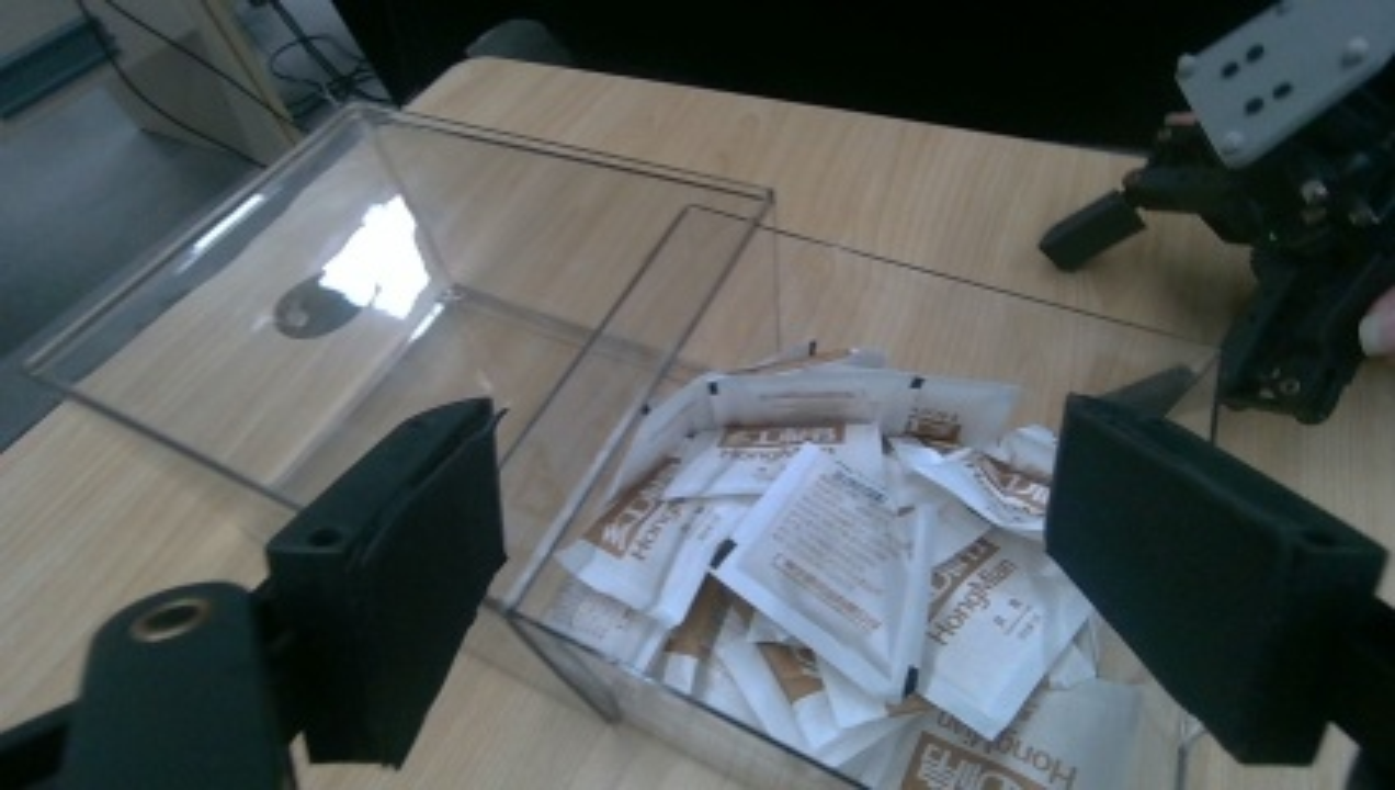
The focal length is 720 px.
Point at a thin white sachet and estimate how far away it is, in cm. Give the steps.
Position in the image: (827, 567)
Edge pixels: (799, 640), (896, 511)
Size in the image = √((896 − 799)² + (640 − 511)²) = 161 px
Actual size ≈ 4.3 cm
Depth = focal length × actual size ÷ size in the image = 720 × 4.3 ÷ 161 = 19.2 cm
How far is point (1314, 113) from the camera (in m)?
0.209
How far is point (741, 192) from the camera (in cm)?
23.5
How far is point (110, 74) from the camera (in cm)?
119.4
